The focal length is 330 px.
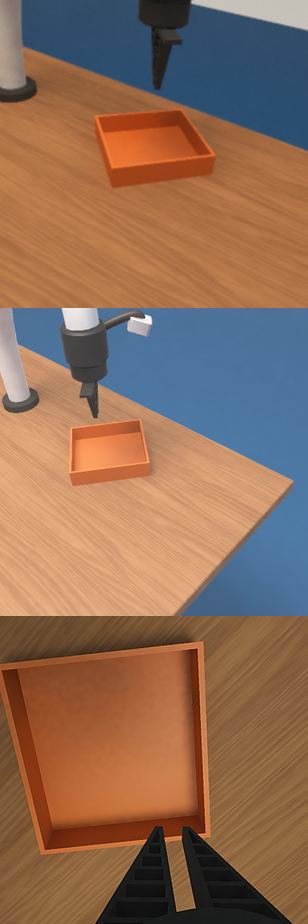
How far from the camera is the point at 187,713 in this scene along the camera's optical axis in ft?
0.92

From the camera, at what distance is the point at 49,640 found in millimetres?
257

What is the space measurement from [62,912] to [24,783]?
0.547 feet

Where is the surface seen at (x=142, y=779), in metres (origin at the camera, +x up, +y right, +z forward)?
(-0.009, -0.011, 0.298)

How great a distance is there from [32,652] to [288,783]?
0.25 metres

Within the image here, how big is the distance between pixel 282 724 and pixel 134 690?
0.429ft

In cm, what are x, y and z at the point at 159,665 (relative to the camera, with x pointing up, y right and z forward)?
(8.4, 0.5, 26.5)

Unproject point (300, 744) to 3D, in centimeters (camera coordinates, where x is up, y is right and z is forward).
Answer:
(2.2, 12.9, 29.9)

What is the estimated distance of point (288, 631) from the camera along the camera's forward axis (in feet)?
0.87

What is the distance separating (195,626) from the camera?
0.26m

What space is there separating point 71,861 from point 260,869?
0.19 m

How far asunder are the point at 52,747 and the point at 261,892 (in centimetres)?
26.0

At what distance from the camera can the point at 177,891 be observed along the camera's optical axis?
0.35 metres

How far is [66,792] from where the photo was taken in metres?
0.30

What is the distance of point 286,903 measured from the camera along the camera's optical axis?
1.184 ft

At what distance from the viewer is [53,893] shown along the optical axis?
1.112 feet

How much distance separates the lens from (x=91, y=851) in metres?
0.32
